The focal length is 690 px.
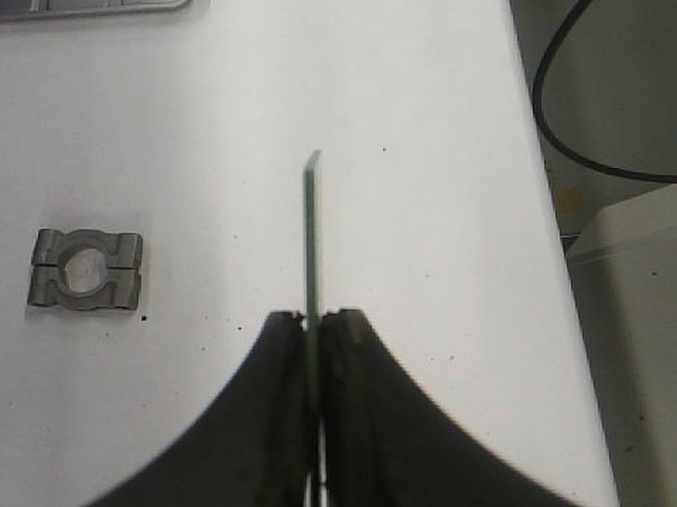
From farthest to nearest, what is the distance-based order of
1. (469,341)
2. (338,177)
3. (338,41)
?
1. (338,41)
2. (338,177)
3. (469,341)

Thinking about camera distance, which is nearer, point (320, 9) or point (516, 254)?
point (516, 254)

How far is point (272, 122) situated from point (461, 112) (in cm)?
10.4

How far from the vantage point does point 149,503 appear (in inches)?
2.46

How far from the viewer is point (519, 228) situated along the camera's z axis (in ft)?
1.17

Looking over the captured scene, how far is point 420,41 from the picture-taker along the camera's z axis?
0.39 meters

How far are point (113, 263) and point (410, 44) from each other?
0.20 m

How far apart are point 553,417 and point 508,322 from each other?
0.05m

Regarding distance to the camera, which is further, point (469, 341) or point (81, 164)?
point (81, 164)

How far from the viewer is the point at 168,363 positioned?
1.110 feet

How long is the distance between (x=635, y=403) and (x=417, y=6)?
1.532ft

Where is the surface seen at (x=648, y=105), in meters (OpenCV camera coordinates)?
(0.530, -0.255, 1.201)

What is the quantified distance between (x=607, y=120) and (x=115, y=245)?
1.05m

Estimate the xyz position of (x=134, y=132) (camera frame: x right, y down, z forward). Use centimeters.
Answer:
(-11.2, -6.7, 37.3)

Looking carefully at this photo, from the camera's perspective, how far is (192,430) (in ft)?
0.27

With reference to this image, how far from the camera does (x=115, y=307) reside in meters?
0.34

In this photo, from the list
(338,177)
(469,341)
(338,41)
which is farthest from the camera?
(338,41)

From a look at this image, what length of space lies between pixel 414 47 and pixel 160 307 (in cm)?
20.0

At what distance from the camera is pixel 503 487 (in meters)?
0.07

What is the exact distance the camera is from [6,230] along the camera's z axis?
357 millimetres

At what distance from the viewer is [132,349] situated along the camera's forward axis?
340 mm

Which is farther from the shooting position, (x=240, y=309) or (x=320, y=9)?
(x=320, y=9)

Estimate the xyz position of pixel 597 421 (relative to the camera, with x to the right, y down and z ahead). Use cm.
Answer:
(11.8, 7.6, 33.2)
